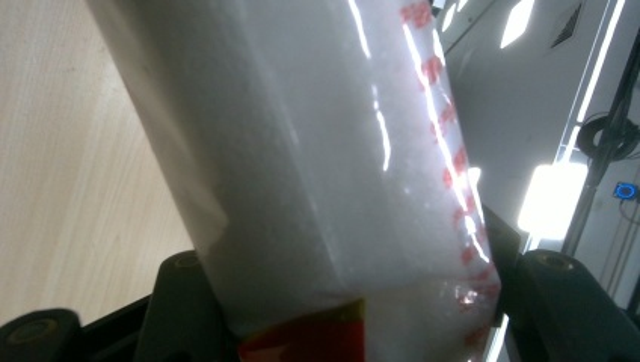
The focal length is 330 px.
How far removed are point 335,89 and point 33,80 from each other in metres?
0.200

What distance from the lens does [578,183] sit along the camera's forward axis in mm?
2234

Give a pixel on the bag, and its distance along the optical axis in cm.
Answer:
(317, 168), 5.7 cm

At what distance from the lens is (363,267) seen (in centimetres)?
6.2

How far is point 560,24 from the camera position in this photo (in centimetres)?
256.9

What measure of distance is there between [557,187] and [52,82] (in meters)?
2.788

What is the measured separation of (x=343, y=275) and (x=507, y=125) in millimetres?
3148

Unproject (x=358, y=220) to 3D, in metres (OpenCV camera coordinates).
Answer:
(0.007, 0.007, 0.060)

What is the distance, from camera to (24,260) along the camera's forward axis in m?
0.204

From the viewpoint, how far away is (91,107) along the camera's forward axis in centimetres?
21.9

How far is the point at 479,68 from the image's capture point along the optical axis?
10.065ft

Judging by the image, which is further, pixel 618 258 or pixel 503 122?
pixel 503 122

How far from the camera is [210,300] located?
6.6 centimetres

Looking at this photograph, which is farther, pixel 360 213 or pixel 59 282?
pixel 59 282

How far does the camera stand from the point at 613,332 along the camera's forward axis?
55mm

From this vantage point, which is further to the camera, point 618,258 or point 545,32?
point 545,32

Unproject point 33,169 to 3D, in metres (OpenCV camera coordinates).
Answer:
(-0.167, -0.007, 0.191)

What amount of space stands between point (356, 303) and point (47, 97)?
215 millimetres
